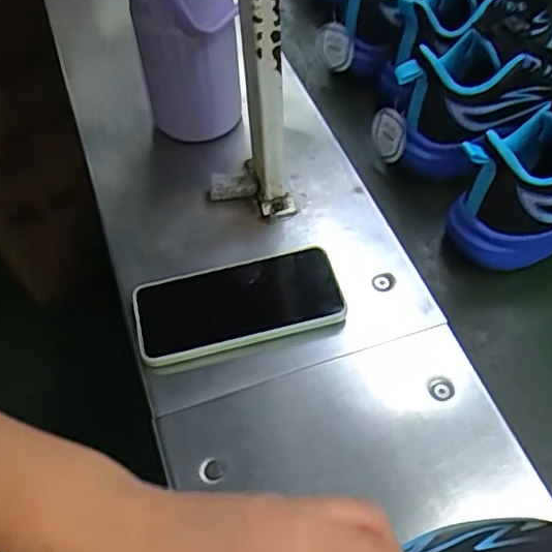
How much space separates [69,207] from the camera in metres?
1.23

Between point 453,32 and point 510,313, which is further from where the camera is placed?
point 453,32

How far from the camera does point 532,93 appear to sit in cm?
57.9

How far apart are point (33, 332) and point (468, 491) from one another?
119.0 centimetres

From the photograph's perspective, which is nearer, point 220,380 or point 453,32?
point 220,380

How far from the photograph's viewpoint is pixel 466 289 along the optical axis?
541 millimetres

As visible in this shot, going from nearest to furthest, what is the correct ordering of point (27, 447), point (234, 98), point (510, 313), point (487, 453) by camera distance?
point (27, 447) < point (487, 453) < point (510, 313) < point (234, 98)

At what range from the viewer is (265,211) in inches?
22.89

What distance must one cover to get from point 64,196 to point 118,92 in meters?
0.56

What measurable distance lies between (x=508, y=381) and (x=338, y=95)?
0.41 meters

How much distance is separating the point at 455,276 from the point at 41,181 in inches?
34.15

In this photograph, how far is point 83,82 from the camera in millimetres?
729

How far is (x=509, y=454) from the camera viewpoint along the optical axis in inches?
16.34

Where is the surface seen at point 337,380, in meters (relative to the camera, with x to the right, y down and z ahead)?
(0.046, 0.079, 0.460)

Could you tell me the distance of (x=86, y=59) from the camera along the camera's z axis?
0.75 meters

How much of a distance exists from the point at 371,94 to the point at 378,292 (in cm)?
28.2

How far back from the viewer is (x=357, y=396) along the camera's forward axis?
452 millimetres

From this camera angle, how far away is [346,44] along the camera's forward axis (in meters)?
0.71

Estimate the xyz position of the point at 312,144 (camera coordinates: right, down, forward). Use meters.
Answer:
(0.037, -0.130, 0.635)

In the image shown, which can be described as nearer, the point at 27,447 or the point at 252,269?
the point at 27,447

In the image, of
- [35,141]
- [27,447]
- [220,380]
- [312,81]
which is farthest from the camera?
[35,141]

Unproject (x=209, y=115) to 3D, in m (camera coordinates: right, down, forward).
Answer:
(-0.063, -0.153, 0.618)

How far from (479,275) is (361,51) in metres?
0.30
